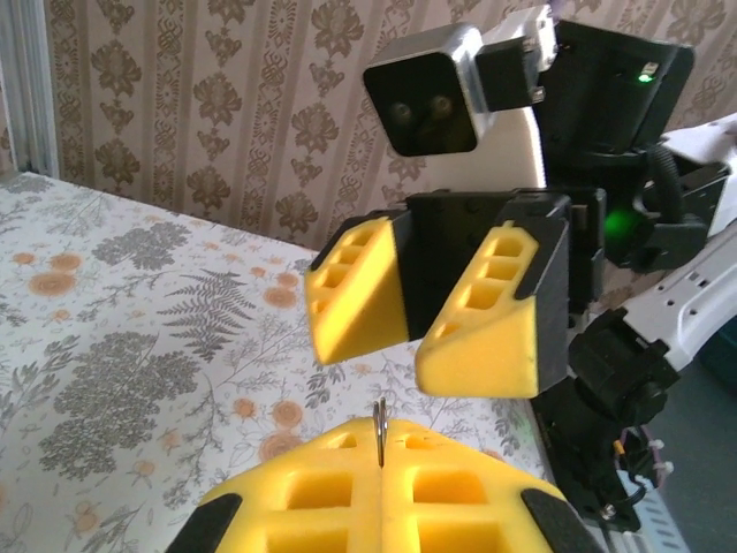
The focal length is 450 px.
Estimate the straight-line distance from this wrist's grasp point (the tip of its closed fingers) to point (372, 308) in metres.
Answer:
0.09

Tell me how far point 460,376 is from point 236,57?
1.983 feet

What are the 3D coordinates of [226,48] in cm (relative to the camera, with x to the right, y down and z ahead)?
(-19.5, -30.4, 59.3)

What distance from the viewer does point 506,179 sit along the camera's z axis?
0.19 meters

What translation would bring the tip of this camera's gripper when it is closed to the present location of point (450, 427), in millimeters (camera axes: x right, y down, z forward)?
(78, 118, 360)

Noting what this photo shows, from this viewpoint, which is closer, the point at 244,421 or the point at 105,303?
the point at 244,421

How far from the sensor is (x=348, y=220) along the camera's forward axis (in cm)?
19.8

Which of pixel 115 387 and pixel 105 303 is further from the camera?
pixel 105 303

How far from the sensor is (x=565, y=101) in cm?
21.0

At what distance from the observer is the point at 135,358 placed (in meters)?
0.41

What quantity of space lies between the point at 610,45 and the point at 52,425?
437 mm

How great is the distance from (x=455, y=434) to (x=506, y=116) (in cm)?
35.6

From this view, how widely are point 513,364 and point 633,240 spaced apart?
6.43 inches

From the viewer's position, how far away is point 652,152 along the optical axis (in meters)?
0.23

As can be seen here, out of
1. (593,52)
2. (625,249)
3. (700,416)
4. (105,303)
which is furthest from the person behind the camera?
(700,416)

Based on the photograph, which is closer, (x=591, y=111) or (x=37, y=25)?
(x=591, y=111)

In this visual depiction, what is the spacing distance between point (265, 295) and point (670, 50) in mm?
457

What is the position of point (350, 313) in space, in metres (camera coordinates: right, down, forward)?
(-0.008, 0.014, 0.167)

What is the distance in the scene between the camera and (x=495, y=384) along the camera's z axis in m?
0.13

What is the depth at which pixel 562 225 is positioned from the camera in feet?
0.49

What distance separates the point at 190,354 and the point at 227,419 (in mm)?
87

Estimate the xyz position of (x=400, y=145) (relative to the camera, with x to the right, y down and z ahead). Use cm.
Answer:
(1.1, -5.4, 18.4)

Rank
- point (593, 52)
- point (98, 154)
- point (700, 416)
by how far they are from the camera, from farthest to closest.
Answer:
point (98, 154) → point (700, 416) → point (593, 52)

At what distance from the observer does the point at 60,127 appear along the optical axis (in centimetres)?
66.4

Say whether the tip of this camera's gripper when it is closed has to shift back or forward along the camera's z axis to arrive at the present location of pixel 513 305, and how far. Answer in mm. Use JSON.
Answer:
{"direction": "forward", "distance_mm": 36}

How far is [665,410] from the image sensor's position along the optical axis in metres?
0.56

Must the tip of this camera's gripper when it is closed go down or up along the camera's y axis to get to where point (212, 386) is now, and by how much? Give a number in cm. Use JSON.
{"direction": "down", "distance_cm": 6.7}
